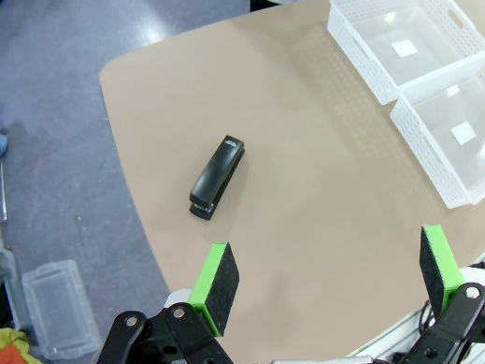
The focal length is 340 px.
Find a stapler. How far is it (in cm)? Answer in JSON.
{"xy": [217, 177], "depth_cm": 43.4}
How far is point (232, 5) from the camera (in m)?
1.85
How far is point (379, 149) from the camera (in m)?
0.55
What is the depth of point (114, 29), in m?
1.67
